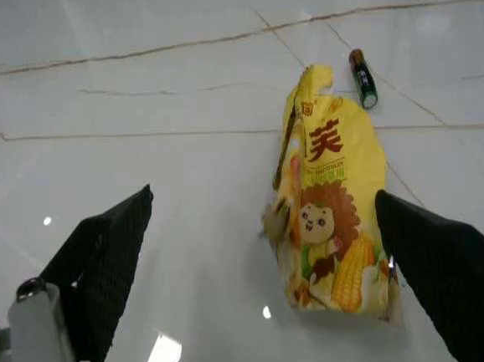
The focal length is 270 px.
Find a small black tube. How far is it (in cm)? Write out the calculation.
Position in the image: (363, 77)
Edges: (355, 50), (371, 107)
Size in the image = √((371 − 355)² + (107 − 50)²) = 59 px
Real size ≈ 4.0 cm
Distance from the camera = focal length × real size ÷ size in the image = 270 × 4.0 ÷ 59 = 18.3 cm
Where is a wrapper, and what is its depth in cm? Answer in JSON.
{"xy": [333, 221], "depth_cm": 11.8}
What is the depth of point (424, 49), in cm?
20.4
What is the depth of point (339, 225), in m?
0.117
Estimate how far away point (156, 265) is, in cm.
15.4
